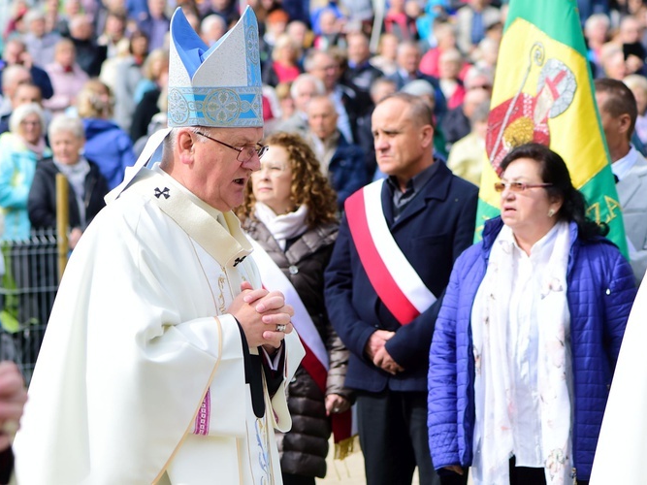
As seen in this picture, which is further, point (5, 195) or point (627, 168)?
point (5, 195)

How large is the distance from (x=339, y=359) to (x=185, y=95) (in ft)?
13.8

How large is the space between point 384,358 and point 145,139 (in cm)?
1230

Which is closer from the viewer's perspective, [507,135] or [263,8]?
[507,135]

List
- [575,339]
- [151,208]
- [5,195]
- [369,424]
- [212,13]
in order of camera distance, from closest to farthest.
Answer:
[151,208] < [575,339] < [369,424] < [5,195] < [212,13]

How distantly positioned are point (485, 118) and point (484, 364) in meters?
9.25

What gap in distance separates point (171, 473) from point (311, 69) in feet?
58.8

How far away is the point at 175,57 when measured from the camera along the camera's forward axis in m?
8.51

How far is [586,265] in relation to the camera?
10338 millimetres

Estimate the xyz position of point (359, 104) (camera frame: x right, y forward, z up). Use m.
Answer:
(0.37, 25.15, 1.41)

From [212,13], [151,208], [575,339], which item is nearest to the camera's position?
[151,208]

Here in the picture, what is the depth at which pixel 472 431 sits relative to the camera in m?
10.5

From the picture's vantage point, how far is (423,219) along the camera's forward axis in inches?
474

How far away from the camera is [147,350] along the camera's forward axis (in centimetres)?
760

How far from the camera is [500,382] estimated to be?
403 inches

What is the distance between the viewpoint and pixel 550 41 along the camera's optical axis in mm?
12751

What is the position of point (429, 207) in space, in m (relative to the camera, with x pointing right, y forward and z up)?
(0.52, 12.09, 0.17)

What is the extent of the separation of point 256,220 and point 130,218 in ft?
15.7

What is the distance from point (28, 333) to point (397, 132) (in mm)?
6930

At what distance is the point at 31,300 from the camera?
18685 mm

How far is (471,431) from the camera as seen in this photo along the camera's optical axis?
34.4 ft

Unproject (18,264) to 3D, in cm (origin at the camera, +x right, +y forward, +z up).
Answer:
(-231, 1865, -17)

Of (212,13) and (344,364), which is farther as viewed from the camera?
(212,13)
